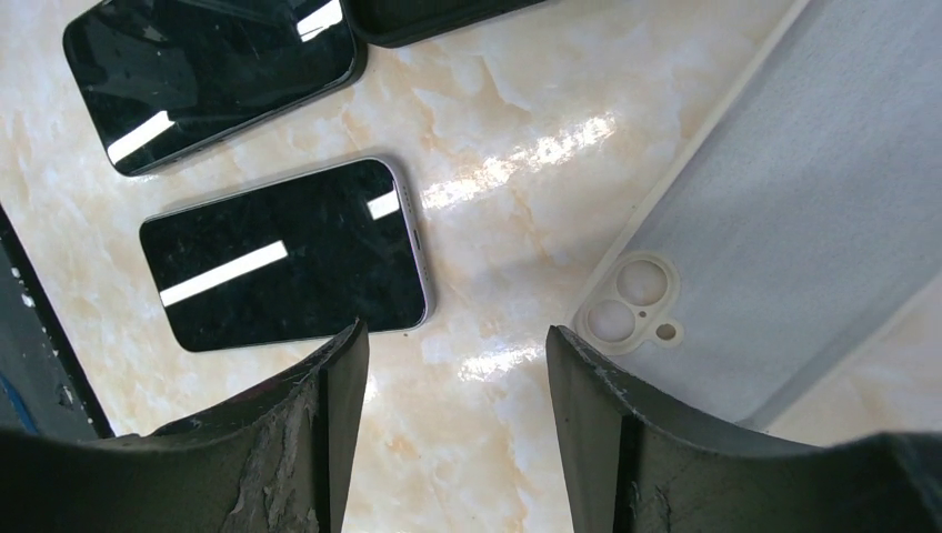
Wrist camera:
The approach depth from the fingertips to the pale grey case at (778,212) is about 2.7 cm.
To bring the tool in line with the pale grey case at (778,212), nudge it right.
